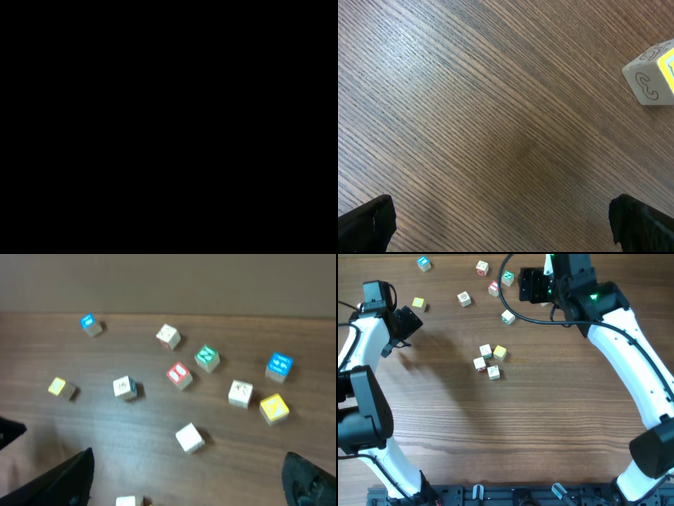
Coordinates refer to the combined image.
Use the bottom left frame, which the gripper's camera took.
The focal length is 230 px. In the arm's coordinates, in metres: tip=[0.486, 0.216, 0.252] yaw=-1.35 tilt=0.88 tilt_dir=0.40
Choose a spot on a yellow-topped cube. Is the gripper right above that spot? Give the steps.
Yellow-topped cube: pixel (273, 408)
Going straight down, the gripper lands at: (226, 477)
Gap right in the picture ≈ 0.075 m
Gap up in the picture ≈ 0.091 m
Picture right, in the arm's axes = (cos(yaw), sin(yaw)) = (cos(-1.35), sin(-1.35)) = (0.219, -0.976)
Picture up, in the arm's axes = (-sin(yaw), cos(yaw)) = (0.976, 0.219)
Move = gap right × picture right + gap up × picture up = 0.075 × (0.219, -0.976) + 0.091 × (0.976, 0.219) = (0.105, -0.053) m
New position = tip + move = (0.486, 0.216) + (0.105, -0.053) = (0.591, 0.163) m
Distance to move = √(0.105² + (-0.053)²) = 0.118 m
Lined up (within 0.02 m)? 0.118 ≥ 0.02, so no
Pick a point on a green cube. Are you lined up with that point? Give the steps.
Green cube: pixel (207, 358)
Going straight down, the gripper lands at: (226, 477)
Gap right in the picture ≈ -0.017 m
Gap up in the picture ≈ 0.183 m
Picture right, in the arm's axes = (cos(yaw), sin(yaw)) = (cos(-1.35), sin(-1.35)) = (0.219, -0.976)
Picture up, in the arm's axes = (-sin(yaw), cos(yaw)) = (0.976, 0.219)
Move = gap right × picture right + gap up × picture up = -0.017 × (0.219, -0.976) + 0.183 × (0.976, 0.219) = (0.175, 0.057) m
New position = tip + move = (0.486, 0.216) + (0.175, 0.057) = (0.661, 0.273) m
Distance to move = √(0.175² + 0.057²) = 0.184 m
Lined up (within 0.02 m)? 0.184 ≥ 0.02, so no
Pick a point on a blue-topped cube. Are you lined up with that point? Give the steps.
Blue-topped cube: pixel (279, 365)
Going straight down, the gripper lands at: (226, 477)
Gap right in the picture ≈ 0.092 m
Gap up in the picture ≈ 0.155 m
Picture right, in the arm's axes = (cos(yaw), sin(yaw)) = (cos(-1.35), sin(-1.35)) = (0.219, -0.976)
Picture up, in the arm's axes = (-sin(yaw), cos(yaw)) = (0.976, 0.219)
Move = gap right × picture right + gap up × picture up = 0.092 × (0.219, -0.976) + 0.155 × (0.976, 0.219) = (0.171, -0.056) m
New position = tip + move = (0.486, 0.216) + (0.171, -0.056) = (0.657, 0.160) m
Distance to move = √(0.171² + (-0.056)²) = 0.180 m
Lined up (within 0.02 m)? 0.180 ≥ 0.02, so no
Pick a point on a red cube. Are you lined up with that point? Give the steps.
Red cube: pixel (179, 374)
Going straight down, the gripper lands at: (226, 477)
Gap right in the picture ≈ -0.066 m
Gap up in the picture ≈ 0.157 m
Picture right, in the arm's axes = (cos(yaw), sin(yaw)) = (cos(-1.35), sin(-1.35)) = (0.219, -0.976)
Picture up, in the arm's axes = (-sin(yaw), cos(yaw)) = (0.976, 0.219)
Move = gap right × picture right + gap up × picture up = -0.066 × (0.219, -0.976) + 0.157 × (0.976, 0.219) = (0.139, 0.099) m
New position = tip + move = (0.486, 0.216) + (0.139, 0.099) = (0.625, 0.315) m
Distance to move = √(0.139² + 0.099²) = 0.171 m
Lined up (within 0.02 m)? 0.171 ≥ 0.02, so no
